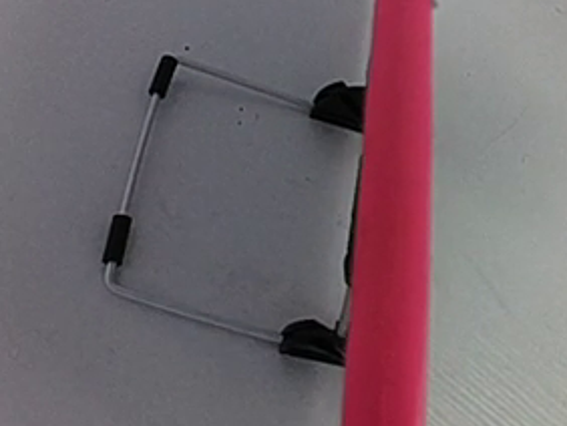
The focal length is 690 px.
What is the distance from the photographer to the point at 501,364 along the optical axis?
39.3 cm

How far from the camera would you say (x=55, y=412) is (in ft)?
1.036

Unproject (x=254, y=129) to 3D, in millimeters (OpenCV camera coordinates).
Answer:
(-18, -51, 419)

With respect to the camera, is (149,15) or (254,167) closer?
(254,167)

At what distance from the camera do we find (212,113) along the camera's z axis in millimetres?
416

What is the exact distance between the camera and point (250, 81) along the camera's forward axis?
43.1cm

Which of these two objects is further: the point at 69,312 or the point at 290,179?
the point at 290,179

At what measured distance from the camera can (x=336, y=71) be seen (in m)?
0.458

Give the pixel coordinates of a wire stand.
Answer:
(117,240)

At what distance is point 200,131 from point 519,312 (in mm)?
229

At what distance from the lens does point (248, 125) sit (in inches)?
16.53

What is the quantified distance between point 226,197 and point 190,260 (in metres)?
0.045

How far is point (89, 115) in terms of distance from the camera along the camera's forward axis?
39.1 centimetres

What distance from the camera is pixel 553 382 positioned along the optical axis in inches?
15.62

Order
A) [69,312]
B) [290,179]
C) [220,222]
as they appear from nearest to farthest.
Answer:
1. [69,312]
2. [220,222]
3. [290,179]

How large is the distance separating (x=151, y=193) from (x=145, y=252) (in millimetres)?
35

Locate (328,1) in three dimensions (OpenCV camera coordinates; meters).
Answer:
(0.032, -0.156, 0.488)

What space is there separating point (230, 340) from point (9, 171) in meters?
0.153
